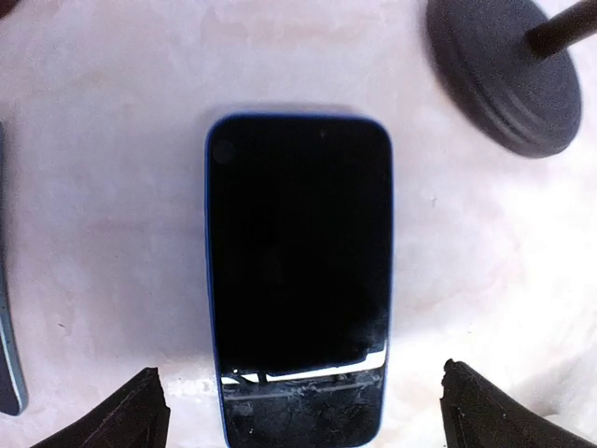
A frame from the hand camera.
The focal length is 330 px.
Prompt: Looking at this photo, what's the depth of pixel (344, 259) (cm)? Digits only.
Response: 12.3

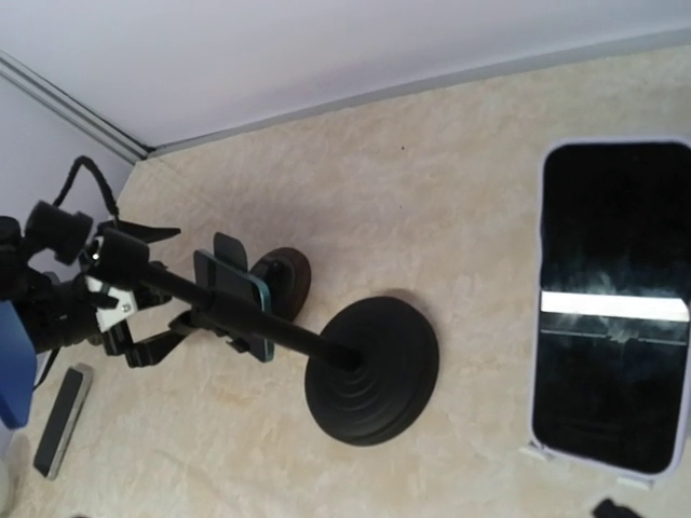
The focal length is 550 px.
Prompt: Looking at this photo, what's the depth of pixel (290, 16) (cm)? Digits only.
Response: 53.5

